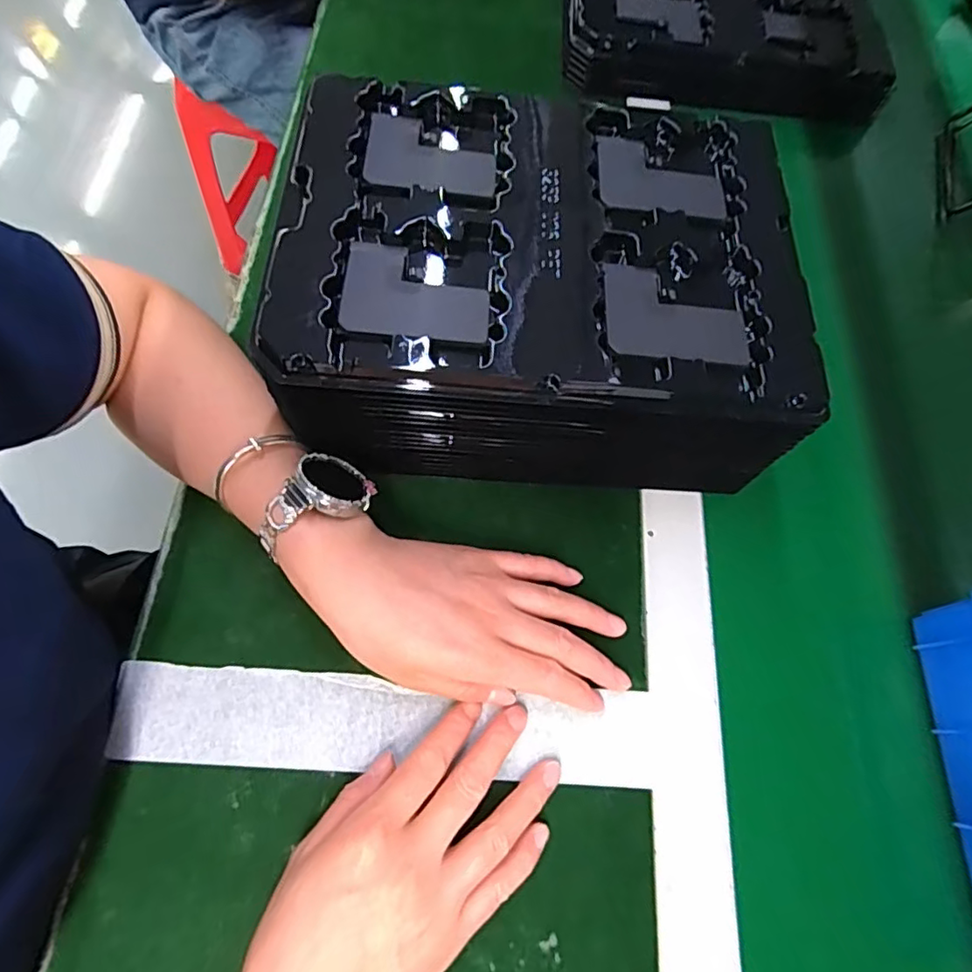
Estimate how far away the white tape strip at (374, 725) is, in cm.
32.5
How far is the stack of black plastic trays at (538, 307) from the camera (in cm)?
36.7
